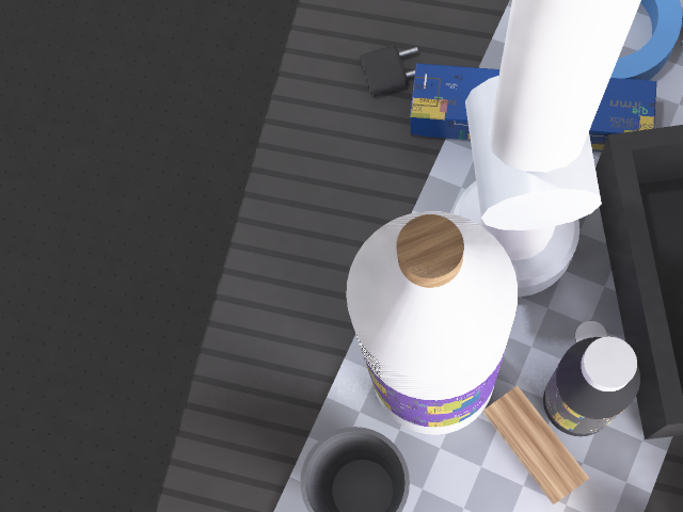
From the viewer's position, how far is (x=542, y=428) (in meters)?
0.729

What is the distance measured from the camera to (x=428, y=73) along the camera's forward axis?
794 millimetres

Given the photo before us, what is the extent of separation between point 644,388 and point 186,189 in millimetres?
1090

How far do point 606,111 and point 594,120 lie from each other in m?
0.011

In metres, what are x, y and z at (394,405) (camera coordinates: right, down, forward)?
(0.034, 0.097, 0.677)

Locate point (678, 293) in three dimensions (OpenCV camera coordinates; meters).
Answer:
(0.242, 0.027, 0.762)

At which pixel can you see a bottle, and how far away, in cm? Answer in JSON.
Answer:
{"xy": [432, 317], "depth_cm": 49.8}

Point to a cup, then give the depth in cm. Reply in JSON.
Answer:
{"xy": [354, 474], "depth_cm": 74.4}

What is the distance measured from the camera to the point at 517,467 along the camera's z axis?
739 millimetres

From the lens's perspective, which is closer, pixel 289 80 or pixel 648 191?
pixel 648 191

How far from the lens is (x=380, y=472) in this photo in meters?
0.743

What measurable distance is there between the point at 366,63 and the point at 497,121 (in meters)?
0.285

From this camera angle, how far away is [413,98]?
789 millimetres

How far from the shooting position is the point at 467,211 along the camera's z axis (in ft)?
2.495

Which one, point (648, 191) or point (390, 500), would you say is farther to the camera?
point (648, 191)

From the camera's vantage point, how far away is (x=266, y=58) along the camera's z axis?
174.4cm

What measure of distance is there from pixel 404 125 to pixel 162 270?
900 mm

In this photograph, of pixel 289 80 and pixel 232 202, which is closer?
pixel 289 80

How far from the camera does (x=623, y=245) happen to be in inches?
28.45
